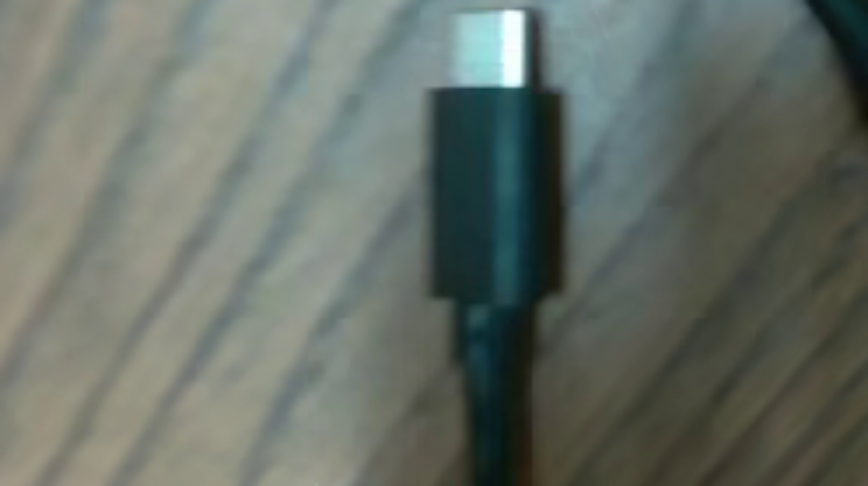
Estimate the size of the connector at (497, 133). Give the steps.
Actual span ~ 2.8 cm
Opposite edges: (497, 12), (497, 305)
Apparent span = 305 - 12 = 293 px
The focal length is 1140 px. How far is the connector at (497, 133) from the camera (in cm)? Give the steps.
Depth = focal length * actual span / apparent span = 1140 * 2.8 / 293 = 10.9 cm
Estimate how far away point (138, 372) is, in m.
0.12
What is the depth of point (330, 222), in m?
0.12
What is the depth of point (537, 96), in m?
0.11
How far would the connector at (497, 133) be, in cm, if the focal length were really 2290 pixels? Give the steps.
Depth = focal length * actual span / apparent span = 2290 * 2.8 / 293 = 21.9 cm
